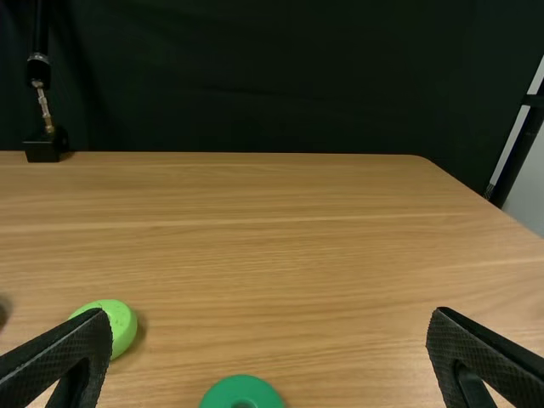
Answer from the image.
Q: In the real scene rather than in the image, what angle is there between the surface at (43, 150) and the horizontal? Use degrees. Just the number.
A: 82
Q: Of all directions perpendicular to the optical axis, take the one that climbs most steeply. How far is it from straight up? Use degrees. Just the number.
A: 30
